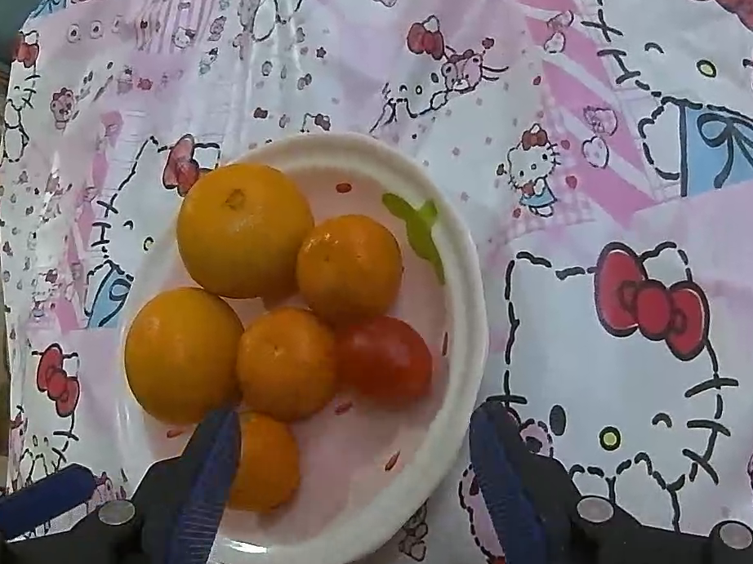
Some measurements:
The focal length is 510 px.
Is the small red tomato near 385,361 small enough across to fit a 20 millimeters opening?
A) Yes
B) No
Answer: B
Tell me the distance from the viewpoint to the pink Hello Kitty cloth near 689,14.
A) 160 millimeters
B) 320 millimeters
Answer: A
